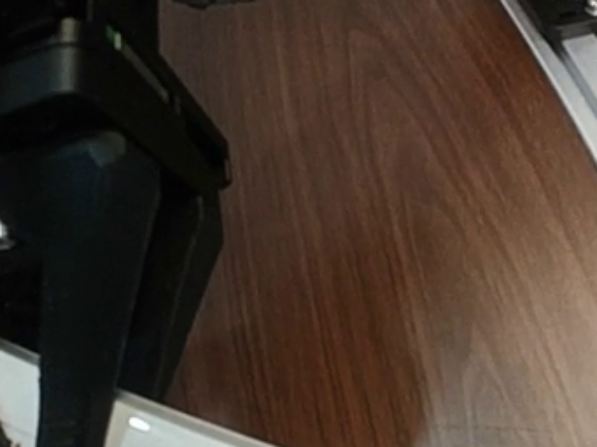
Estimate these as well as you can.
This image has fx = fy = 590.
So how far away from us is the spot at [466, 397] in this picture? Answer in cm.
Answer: 22.6cm
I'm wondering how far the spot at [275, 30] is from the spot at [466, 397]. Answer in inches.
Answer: 10.3in
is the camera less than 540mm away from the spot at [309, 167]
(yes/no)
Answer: Yes
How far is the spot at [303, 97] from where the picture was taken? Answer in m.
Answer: 0.336m
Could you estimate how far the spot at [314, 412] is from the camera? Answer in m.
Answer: 0.242m
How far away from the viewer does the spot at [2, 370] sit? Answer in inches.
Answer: 4.1in
